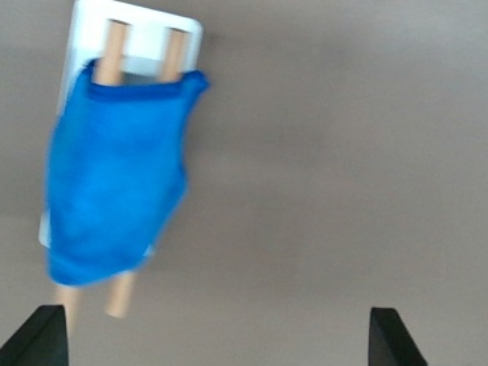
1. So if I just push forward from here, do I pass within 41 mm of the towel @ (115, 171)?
No.
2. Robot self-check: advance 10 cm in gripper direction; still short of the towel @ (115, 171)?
Yes.
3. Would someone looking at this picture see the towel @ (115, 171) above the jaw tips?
Yes.
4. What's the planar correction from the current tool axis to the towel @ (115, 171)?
Left: 83 mm; up: 27 mm.
